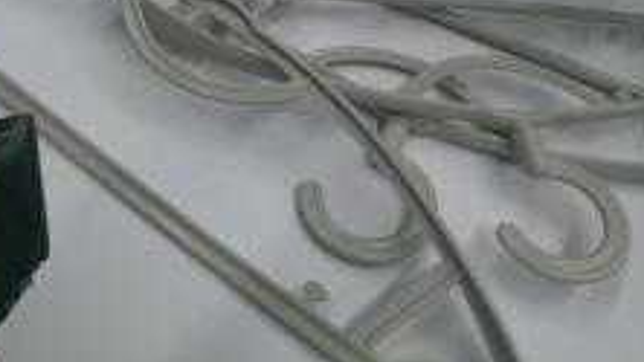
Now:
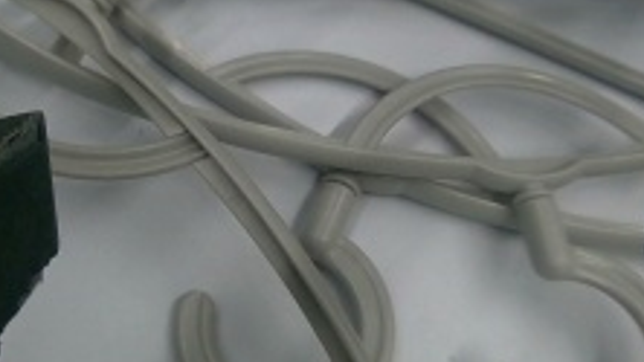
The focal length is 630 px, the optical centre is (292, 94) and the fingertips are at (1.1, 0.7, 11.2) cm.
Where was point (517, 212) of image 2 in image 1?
[512, 140]
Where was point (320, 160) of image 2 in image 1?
[383, 107]
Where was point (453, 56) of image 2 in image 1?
[462, 52]
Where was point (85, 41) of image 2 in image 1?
[238, 25]
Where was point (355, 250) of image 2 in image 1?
[410, 159]
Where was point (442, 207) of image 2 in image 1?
[461, 142]
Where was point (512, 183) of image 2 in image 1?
[509, 121]
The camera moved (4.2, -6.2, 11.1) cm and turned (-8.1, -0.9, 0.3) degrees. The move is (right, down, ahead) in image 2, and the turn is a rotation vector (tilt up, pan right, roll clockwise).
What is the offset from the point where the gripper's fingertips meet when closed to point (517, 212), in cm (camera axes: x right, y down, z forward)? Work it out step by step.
Same point in image 1: (512, 140)
Lens distortion: small
Corrected for the turn = (512, 140) rotated by (8.1, 0.9, -0.3) degrees = (523, 50)
Parallax in y = 50 - 212 = -162 px
Pixels from centre = 50 - 94 = -44 px
Depth = (focal length * move down - pixels from centre * move ahead) / parallax = (630 * (-6.2) - (-44) * 11.1) / (-162) = (-3906 - (-488.4)) / (-162) = -3417.6 / (-162) = 21.1 cm
Right of the camera = (x - centre x) * depth / focal length = (517 - 292) * 21.1 / 630 = 7.5 cm
Down from the camera = (y - centre y) * depth / focal length = (212 - 94) * 21.1 / 630 = 4.0 cm
Offset = (right, down, depth) - fingertips = (7.5, 4.0, 21.1) - (1.1, 0.7, 11.2) = (6.4, 3.3, 9.9) cm
Would the fingertips close on that exact spot? no
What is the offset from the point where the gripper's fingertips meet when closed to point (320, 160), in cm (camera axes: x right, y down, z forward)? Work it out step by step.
Same point in image 1: (383, 107)
Lens distortion: small
Corrected for the turn = (383, 107) rotated by (8.1, 0.9, -0.3) degrees = (394, 17)
Parallax in y = 17 - 160 = -143 px
Pixels from centre = 17 - 94 = -77 px
Depth = (focal length * move down - pixels from centre * move ahead) / parallax = (630 * (-6.2) - (-77) * 11.1) / (-143) = (-3906 - (-854.7)) / (-143) = -3051.3 / (-143) = 21.3 cm
Right of the camera = (x - centre x) * depth / focal length = (320 - 292) * 21.3 / 630 = 0.9 cm
Down from the camera = (y - centre y) * depth / focal length = (160 - 94) * 21.3 / 630 = 2.2 cm
Offset = (right, down, depth) - fingertips = (0.9, 2.2, 21.3) - (1.1, 0.7, 11.2) = (-0.2, 1.5, 10.1) cm
Would the fingertips close on that exact spot? no
